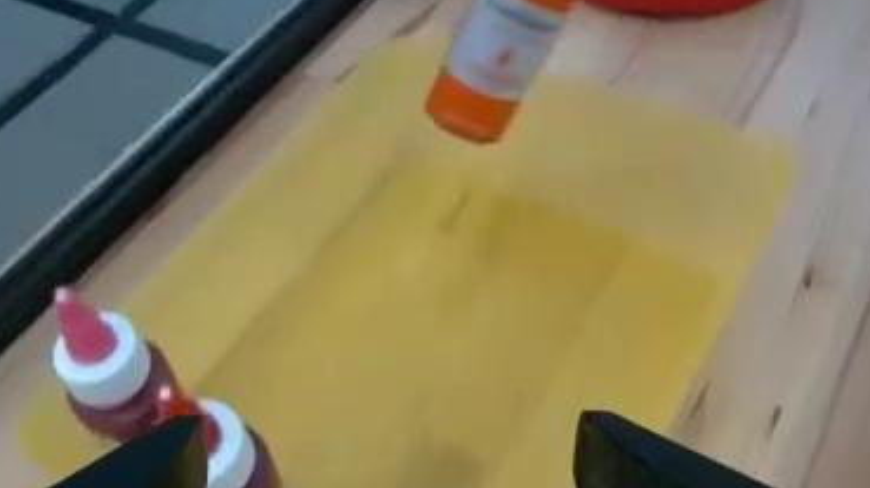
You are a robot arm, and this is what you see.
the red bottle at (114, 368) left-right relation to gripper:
Left
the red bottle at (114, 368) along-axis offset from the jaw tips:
0.113m
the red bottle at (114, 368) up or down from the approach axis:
Down
